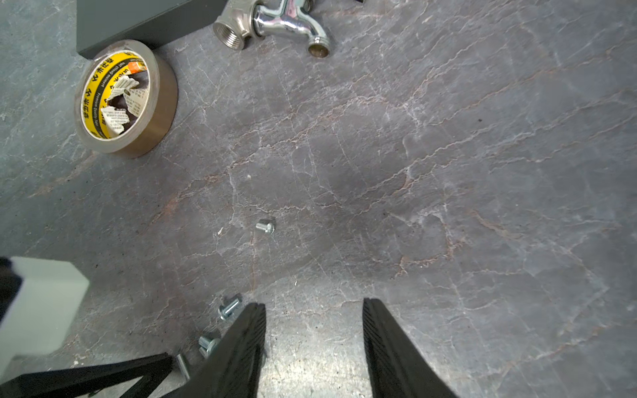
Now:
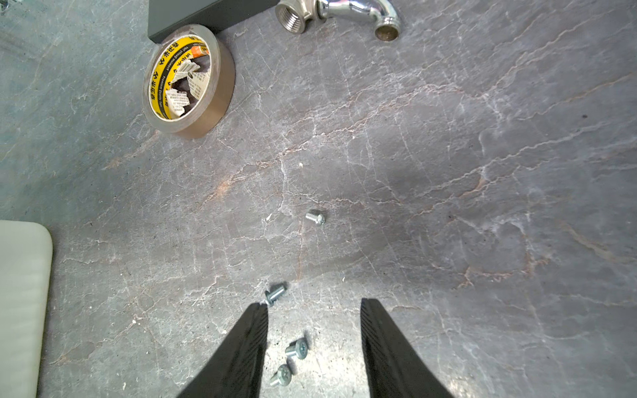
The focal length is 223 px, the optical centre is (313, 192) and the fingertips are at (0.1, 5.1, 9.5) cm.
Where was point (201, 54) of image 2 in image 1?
[139, 69]
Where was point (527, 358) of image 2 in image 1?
[453, 330]
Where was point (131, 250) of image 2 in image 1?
[69, 284]
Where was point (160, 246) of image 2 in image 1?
[104, 275]
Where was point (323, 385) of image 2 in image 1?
[283, 390]
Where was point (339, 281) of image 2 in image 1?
[291, 286]
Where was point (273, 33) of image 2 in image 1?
[214, 49]
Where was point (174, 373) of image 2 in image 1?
out of view
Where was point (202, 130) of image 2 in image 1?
[145, 148]
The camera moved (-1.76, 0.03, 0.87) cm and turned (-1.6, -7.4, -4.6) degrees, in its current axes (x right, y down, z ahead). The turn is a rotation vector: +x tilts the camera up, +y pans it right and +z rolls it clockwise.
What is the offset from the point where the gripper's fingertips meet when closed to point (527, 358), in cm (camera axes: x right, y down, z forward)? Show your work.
In image 1: (453, 330)
Lens distortion: small
Without the rotation = (453, 330) rotated by (1.6, 7.4, 4.6) degrees = (481, 346)
Disparity in x = 481 - 527 = -46 px
Pixels from centre = 481 - 313 = 168 px
Depth = (focal length * move right - pixels from centre * move ahead) / disparity = (223 * (-1.76) - 168 * 0.87) / (-46) = (-392.48 - 146.16) / (-46) = -538.64 / (-46) = 11.7 cm
Right of the camera: about 11.3 cm
Down from the camera: about 8.2 cm
From the fingertips = (right, down, depth) - fingertips = (11.3, 8.2, 11.7) - (0.1, 5.1, 9.5) = (11.2, 3.1, 2.2) cm
Would the fingertips close on that exact spot? no
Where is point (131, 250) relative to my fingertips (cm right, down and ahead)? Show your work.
In image 1: (69, 284)
Lens distortion: small
Without the rotation = (69, 284) rotated by (1.6, 7.4, 4.6) degrees = (121, 250)
Disparity in x = 121 - 131 = -10 px
Pixels from centre = 121 - 313 = -192 px
Depth = (focal length * move right - pixels from centre * move ahead) / disparity = (223 * (-1.76) - (-192) * 0.87) / (-10) = (-392.48 - (-167.04)) / (-10) = -225.44 / (-10) = 22.5 cm
Right of the camera: about -18.4 cm
Down from the camera: about 5.6 cm
From the fingertips = (right, down, depth) - fingertips = (-18.4, 5.6, 22.5) - (0.1, 5.1, 9.5) = (-18.5, 0.5, 13.0) cm
Would the fingertips close on that exact spot? no
